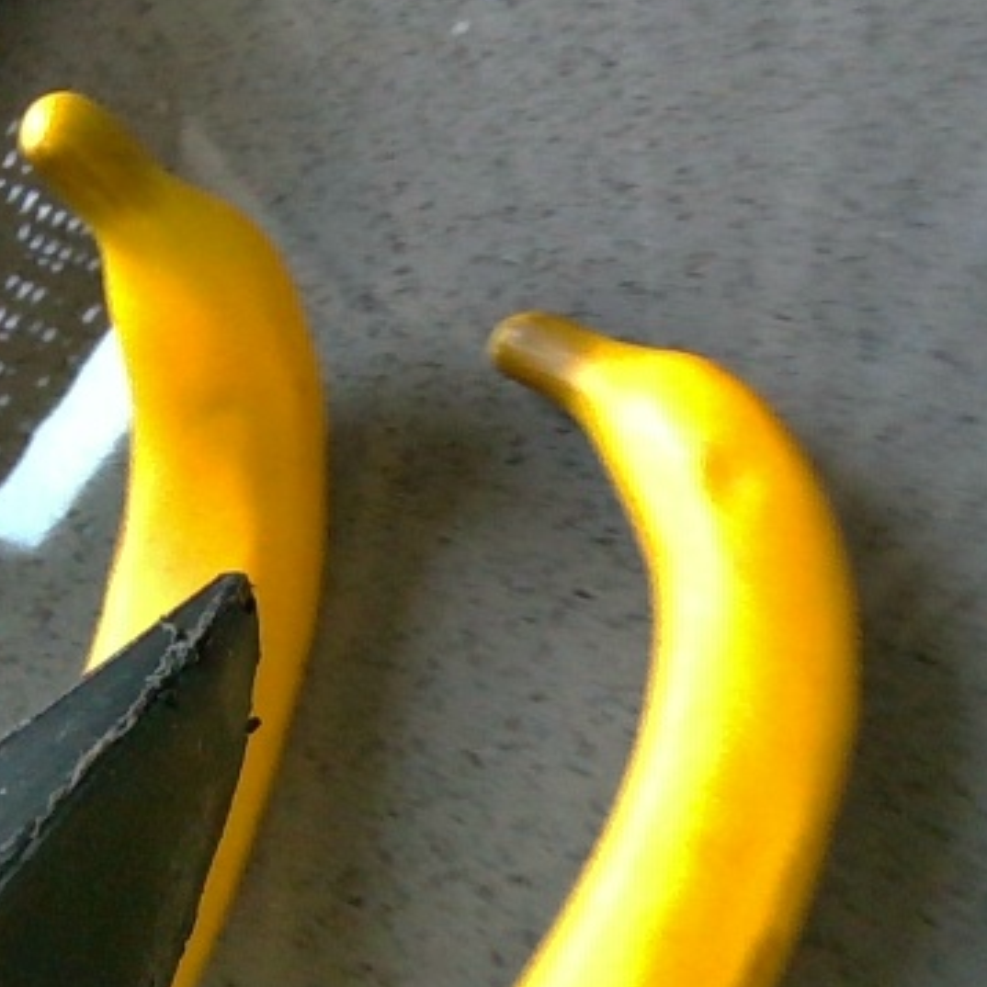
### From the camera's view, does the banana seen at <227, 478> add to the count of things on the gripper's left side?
Yes

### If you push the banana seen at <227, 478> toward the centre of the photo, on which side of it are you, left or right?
Left

